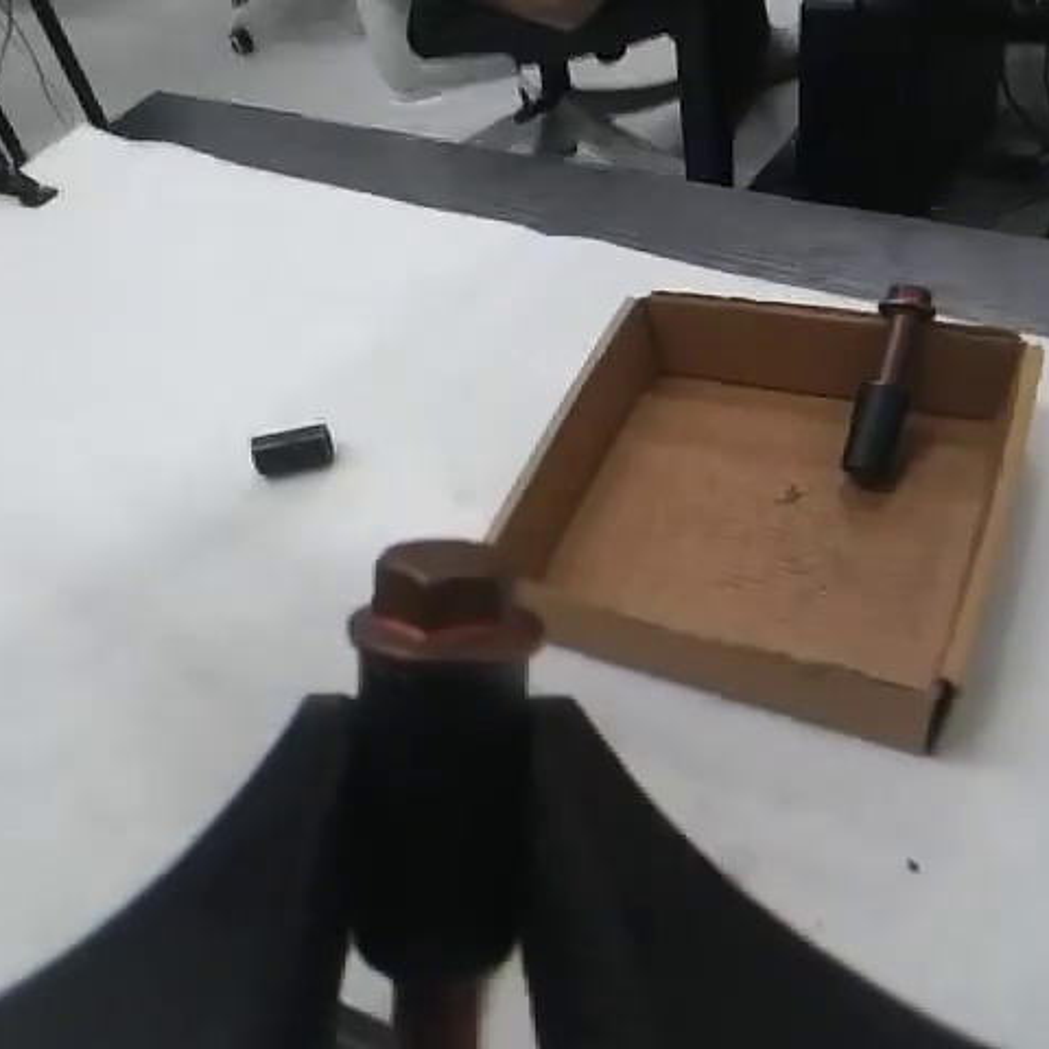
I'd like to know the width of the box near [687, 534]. 15.6 cm
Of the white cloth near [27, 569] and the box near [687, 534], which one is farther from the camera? the white cloth
